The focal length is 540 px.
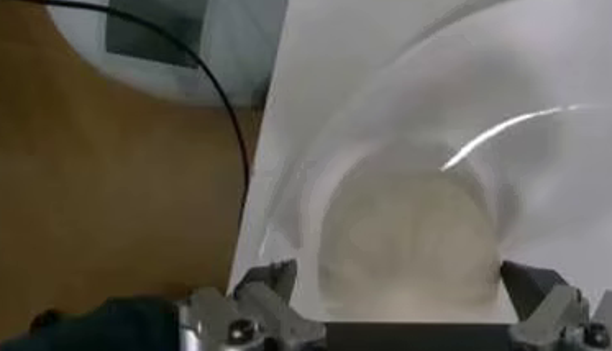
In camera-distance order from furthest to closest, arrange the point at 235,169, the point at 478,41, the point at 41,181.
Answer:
1. the point at 41,181
2. the point at 235,169
3. the point at 478,41

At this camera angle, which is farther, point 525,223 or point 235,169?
point 235,169

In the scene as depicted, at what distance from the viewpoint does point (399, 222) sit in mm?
211

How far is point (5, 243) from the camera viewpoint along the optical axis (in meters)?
1.273

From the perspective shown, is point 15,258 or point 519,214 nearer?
point 519,214

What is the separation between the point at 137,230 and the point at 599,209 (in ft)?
3.517

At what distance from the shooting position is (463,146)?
0.791ft

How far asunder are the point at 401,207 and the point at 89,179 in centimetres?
111.1

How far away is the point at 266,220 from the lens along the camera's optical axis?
0.908 ft

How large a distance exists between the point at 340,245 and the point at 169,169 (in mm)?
959

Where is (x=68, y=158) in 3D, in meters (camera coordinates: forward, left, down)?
(1.223, 0.504, -0.039)

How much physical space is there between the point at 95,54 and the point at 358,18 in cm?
77.7

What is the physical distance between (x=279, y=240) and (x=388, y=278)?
53 mm

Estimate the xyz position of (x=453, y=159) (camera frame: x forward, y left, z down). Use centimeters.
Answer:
(24.3, -6.9, -0.7)

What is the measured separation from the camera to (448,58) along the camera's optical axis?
0.750 feet

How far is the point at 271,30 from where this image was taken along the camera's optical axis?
828 mm

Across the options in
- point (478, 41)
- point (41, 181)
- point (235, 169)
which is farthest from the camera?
point (41, 181)

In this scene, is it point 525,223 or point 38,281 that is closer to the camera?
point 525,223

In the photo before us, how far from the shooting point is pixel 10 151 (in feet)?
4.142

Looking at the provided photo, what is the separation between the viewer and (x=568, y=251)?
0.772 feet

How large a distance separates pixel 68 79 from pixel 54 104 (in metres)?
0.061

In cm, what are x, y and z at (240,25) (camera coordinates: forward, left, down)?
(83.8, 9.9, -23.2)

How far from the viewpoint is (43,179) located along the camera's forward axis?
1.242 metres
